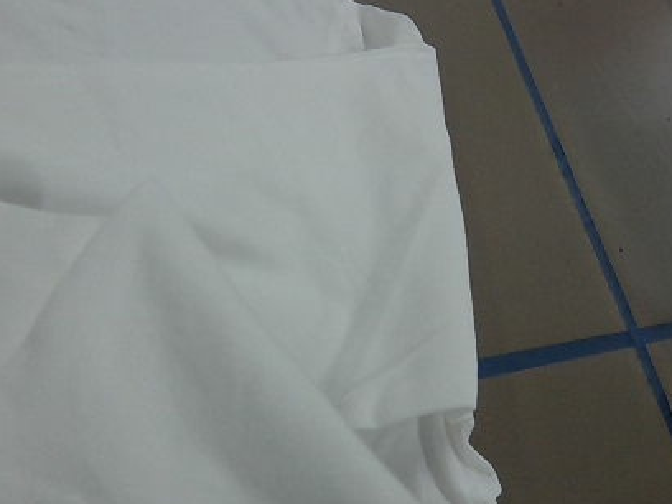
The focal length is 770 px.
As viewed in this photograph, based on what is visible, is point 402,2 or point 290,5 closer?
point 290,5

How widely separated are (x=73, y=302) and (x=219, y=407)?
0.064 metres

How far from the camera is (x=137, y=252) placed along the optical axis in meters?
0.291

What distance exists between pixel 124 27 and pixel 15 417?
185mm

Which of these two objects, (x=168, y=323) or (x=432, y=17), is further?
(x=432, y=17)

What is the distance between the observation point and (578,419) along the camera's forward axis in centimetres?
39.3

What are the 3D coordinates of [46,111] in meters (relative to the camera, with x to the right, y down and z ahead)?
(-0.116, -0.057, 0.316)

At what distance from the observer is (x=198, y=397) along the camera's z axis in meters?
0.271

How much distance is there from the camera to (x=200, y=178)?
0.338m

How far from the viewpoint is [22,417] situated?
10.04 inches

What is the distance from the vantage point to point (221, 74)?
1.216 feet

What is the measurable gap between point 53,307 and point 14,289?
0.015m

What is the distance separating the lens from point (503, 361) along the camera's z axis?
384 millimetres

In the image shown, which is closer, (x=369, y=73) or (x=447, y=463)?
(x=447, y=463)

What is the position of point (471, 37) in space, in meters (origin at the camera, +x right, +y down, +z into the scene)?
(0.089, -0.141, 0.496)

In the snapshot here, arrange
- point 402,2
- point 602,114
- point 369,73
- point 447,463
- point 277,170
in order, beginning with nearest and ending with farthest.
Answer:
point 447,463 → point 277,170 → point 369,73 → point 402,2 → point 602,114

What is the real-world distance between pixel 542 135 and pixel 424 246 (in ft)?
0.603

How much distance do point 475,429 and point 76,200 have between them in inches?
7.93

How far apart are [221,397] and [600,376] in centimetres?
23.6

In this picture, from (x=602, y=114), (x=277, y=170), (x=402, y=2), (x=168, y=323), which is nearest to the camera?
(x=168, y=323)

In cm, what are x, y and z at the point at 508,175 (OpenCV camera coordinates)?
(10.3, -4.6, 45.3)

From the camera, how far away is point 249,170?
0.353 metres

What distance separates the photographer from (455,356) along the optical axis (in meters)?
0.313
